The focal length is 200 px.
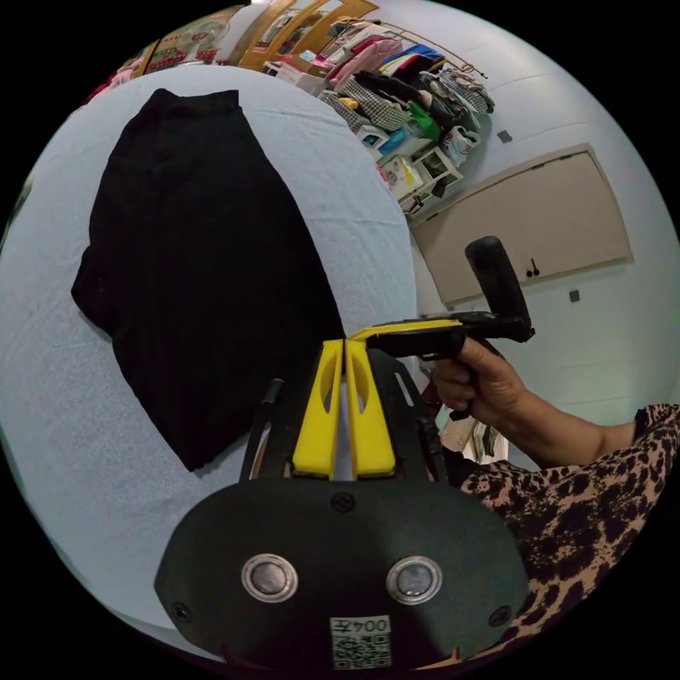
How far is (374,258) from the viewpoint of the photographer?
282 mm

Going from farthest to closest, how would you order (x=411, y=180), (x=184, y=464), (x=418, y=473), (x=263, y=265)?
(x=411, y=180)
(x=263, y=265)
(x=184, y=464)
(x=418, y=473)

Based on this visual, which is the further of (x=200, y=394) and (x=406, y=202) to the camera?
(x=406, y=202)

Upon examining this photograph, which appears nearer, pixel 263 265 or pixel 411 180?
pixel 263 265

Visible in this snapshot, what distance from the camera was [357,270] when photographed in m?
0.26

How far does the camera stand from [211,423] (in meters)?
0.13

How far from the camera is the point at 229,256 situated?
0.500 ft

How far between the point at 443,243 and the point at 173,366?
221.8 cm

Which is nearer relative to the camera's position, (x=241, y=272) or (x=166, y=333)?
(x=166, y=333)

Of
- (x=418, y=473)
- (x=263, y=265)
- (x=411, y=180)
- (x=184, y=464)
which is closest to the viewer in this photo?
(x=418, y=473)

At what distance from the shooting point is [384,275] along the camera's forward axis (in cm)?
29.0

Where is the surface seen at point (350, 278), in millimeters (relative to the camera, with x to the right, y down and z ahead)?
(8, -88, 250)

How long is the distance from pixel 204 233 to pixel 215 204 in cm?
3.9

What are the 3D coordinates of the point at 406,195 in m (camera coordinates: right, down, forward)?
(0.532, -1.275, 1.365)

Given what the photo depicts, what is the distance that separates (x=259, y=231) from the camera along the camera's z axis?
0.558 ft

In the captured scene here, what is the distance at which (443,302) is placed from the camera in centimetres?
206.6

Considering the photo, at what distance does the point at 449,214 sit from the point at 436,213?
135 millimetres

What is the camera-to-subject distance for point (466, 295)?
1.83m

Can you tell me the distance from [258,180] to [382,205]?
234 mm

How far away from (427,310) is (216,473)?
198.6 centimetres

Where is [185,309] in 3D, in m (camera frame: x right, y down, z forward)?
(-0.126, -0.030, 0.129)

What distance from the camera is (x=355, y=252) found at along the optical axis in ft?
0.85

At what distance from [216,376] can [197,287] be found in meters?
0.07
